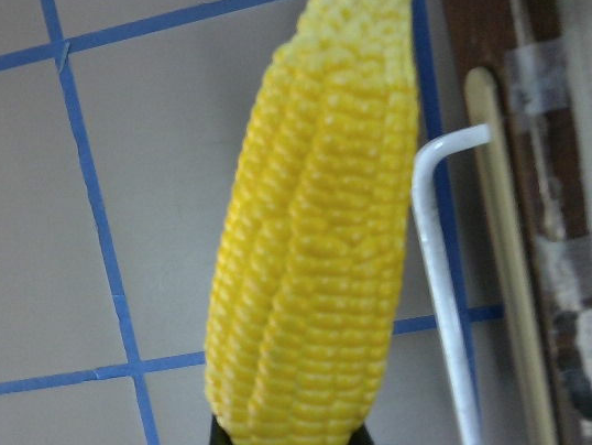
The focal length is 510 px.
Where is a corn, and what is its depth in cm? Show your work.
Location: (307, 281)
Endpoints: (225, 221), (403, 255)
Span in the image = √((403 - 225)² + (255 - 221)²) = 181 px
Physical span ≈ 4.3 cm
Depth = focal length · physical span / span in the image = 510 · 4.3 / 181 = 12.1 cm
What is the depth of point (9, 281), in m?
0.39
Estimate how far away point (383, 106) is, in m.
0.11
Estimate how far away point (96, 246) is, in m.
0.38
